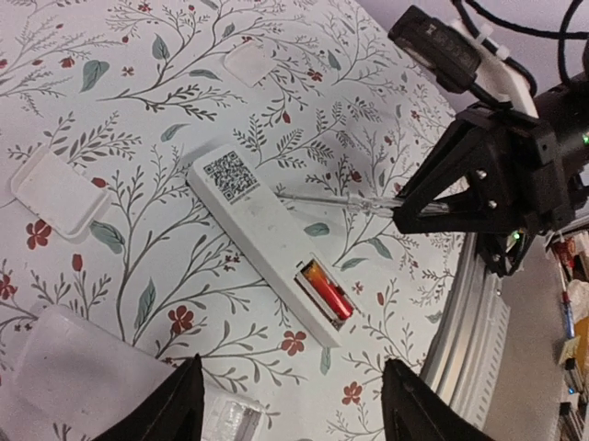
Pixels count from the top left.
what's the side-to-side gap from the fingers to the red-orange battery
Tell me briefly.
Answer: Just about 13 mm right.
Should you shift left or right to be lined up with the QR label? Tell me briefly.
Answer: From what I can see, left.
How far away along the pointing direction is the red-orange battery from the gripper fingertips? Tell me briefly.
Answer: The red-orange battery is 99 mm ahead.
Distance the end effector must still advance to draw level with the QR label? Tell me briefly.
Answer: Approx. 114 mm.
